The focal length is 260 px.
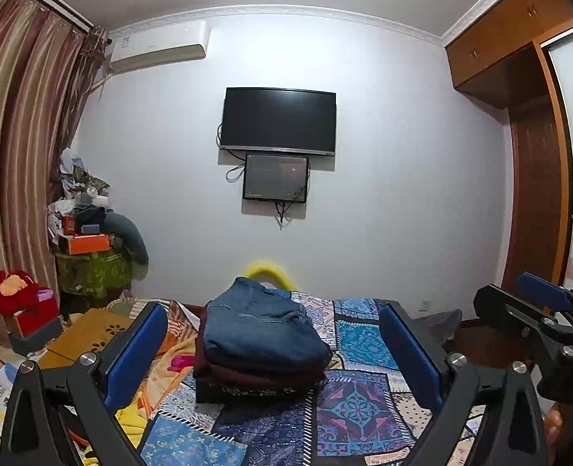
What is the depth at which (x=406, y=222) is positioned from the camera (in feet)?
5.48

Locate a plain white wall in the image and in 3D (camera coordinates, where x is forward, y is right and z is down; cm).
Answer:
(397, 172), at (161.6, 77.1, -41.8)

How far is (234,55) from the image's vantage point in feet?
4.80

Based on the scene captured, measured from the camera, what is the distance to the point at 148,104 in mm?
1494

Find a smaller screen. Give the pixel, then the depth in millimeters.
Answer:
[276,177], 1535 millimeters

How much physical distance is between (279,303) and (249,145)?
1.18 metres

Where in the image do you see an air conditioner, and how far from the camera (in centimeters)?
(160, 46), 129.1 centimeters

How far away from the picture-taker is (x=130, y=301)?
1057 millimetres

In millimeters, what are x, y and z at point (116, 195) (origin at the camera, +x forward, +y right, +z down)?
(1570, -1255, -277)

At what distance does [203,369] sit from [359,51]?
6.709 ft

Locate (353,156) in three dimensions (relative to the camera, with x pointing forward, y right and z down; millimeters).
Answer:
(1597, 448, -502)

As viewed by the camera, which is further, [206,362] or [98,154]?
[98,154]

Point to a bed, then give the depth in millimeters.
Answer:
(360, 405), 450 millimeters

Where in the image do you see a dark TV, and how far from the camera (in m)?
(279, 120), 1.489 m

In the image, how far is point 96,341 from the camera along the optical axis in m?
0.62

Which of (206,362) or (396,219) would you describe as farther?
(396,219)

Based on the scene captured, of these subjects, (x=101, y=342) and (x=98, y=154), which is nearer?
(x=101, y=342)

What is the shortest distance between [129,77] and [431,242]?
2.67m

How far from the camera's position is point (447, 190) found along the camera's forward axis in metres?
1.64

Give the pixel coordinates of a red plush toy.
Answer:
(17,291)

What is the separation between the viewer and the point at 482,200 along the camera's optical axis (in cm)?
165.8

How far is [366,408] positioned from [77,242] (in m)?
1.57

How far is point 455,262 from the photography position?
172.8cm
